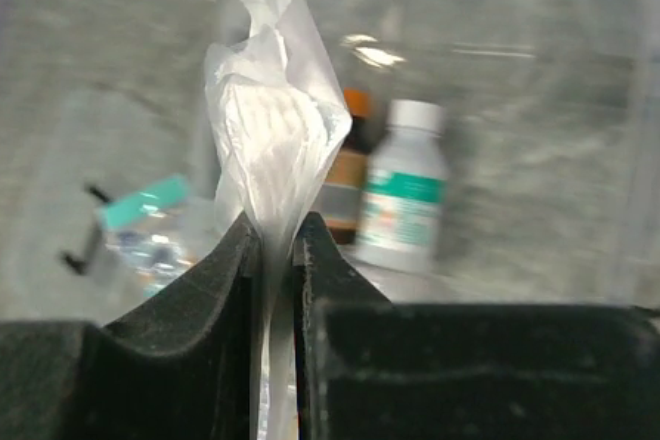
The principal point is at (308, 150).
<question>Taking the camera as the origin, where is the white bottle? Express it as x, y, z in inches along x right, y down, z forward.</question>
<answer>(2.2, 1.1, 13.1)</answer>
